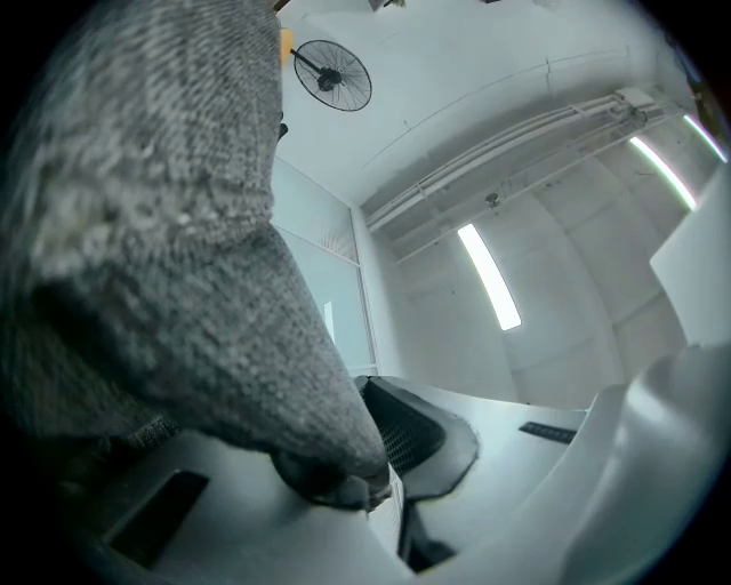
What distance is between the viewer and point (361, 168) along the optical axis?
2.04 meters

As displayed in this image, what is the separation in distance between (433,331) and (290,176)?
8.832ft

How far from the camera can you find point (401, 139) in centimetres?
176.0

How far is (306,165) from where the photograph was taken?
1755 millimetres

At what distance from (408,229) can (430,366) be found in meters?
2.16

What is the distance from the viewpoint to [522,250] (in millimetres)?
1818

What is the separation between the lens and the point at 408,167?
2.14 meters

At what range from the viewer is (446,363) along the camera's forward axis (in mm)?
2140

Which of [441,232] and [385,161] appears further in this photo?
[441,232]

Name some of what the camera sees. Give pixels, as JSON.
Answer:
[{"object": "bag", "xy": [173, 230]}]

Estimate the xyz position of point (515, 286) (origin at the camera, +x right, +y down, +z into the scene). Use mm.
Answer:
(1926, -67, 1807)

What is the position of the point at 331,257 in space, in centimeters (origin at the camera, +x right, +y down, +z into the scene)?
(-33.4, -33.0, 164.5)

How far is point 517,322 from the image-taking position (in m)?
1.18

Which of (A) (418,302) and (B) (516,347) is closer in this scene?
(B) (516,347)

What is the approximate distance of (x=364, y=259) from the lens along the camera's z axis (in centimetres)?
208.0

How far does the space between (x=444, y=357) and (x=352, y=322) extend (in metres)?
1.51

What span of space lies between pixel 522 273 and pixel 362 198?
250.8 cm
